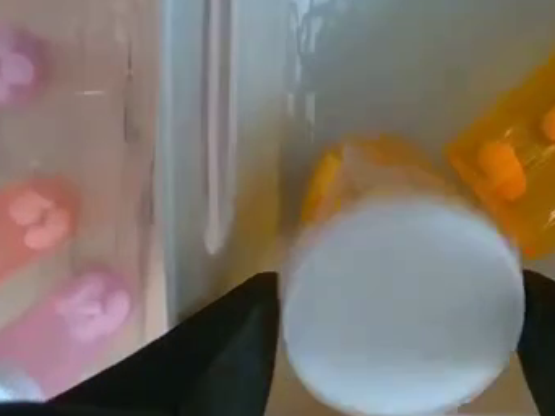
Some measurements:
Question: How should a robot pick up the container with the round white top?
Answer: Grip it gently by opposite sides, keep it upright and avoid squeezing too hard.

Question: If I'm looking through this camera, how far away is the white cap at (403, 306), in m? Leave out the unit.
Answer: 0.088

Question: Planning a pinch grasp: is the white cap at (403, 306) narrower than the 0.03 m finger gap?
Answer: No

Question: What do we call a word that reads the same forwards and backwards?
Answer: A palindrome

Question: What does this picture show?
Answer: A close-up, blurry view of a round white lid-like top between two dark gripper fingers, with translucent orange containers nearby and pink and reddish ones off to the left.

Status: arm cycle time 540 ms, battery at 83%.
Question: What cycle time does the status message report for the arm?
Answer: 540 ms

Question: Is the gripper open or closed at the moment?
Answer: The gripper is open, with its dark fingers apart on either side of a round white object.

